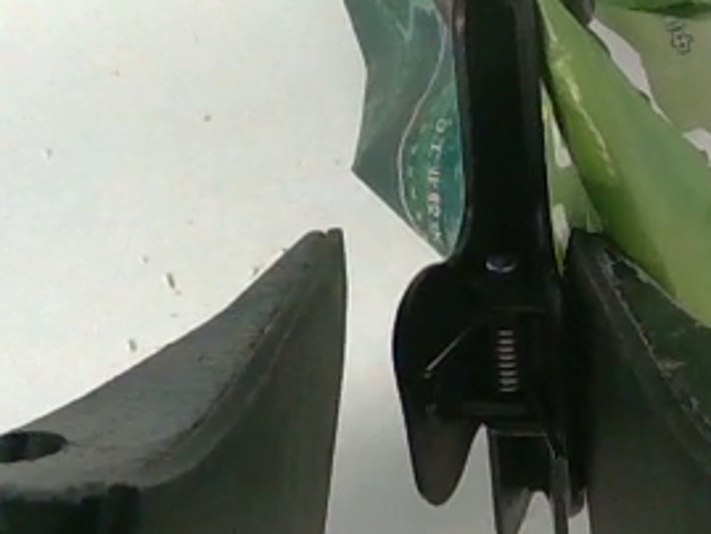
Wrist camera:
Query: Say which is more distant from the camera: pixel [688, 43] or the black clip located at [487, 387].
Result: Pixel [688, 43], I'd say.
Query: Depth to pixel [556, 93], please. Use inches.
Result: Somewhere near 5.5 inches.
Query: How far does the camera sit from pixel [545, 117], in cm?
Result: About 14.0 centimetres from the camera.
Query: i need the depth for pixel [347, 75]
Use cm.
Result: The camera is 35.4 centimetres from pixel [347, 75].
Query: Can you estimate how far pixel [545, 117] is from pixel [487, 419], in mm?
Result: Around 41 millimetres, point to point.
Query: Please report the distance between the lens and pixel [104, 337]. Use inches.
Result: It's roughly 15.1 inches from the lens.
